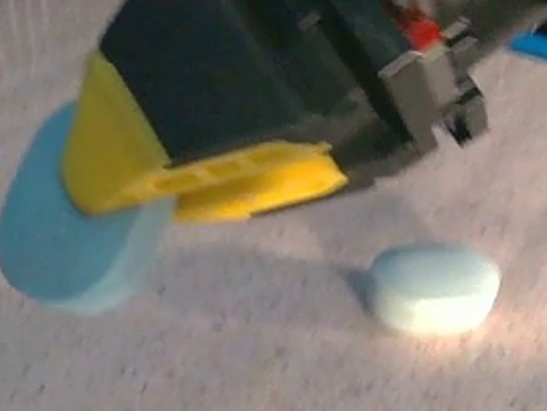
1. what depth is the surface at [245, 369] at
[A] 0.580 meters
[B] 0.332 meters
B
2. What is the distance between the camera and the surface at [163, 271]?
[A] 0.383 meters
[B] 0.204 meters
A
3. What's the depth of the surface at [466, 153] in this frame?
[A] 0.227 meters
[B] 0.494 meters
B
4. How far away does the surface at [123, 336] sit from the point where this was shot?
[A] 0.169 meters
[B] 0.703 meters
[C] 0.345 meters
C
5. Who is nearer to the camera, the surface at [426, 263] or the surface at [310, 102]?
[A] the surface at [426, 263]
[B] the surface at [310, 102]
B
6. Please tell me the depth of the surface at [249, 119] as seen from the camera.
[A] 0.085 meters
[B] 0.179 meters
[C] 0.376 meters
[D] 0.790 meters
B
